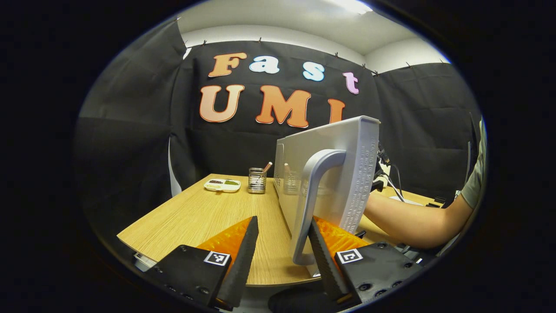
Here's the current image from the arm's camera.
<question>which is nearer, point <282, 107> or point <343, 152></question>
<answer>point <343, 152></answer>
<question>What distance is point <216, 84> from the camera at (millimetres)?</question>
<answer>765</answer>
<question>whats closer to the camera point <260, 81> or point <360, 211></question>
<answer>point <360, 211></answer>
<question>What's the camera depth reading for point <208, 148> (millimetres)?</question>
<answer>872</answer>
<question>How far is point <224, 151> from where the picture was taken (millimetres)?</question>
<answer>892</answer>
